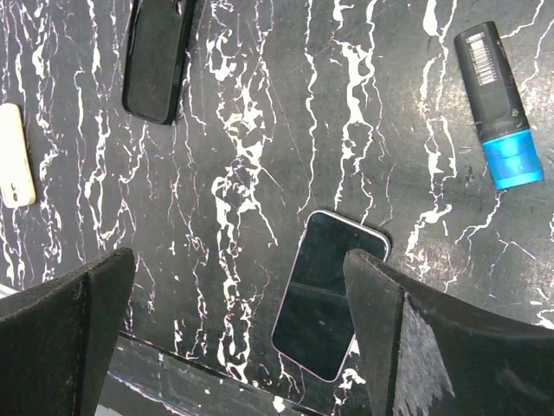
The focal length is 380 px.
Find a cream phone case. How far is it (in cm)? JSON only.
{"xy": [7, 143], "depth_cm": 57.0}
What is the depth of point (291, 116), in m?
0.325
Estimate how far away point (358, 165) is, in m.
0.301
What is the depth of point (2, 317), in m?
0.077
